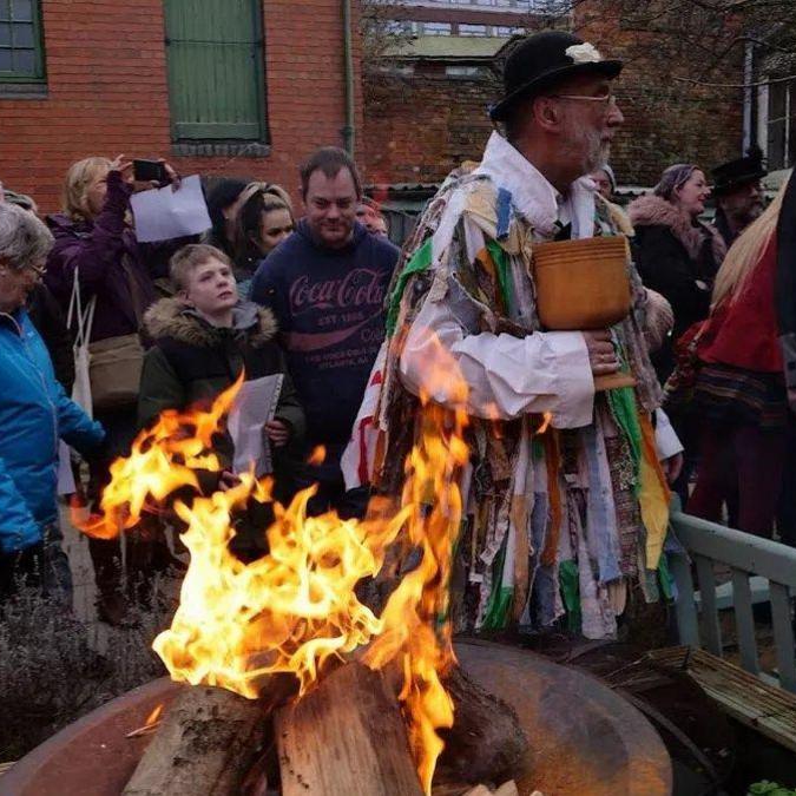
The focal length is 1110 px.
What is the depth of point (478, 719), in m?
2.12
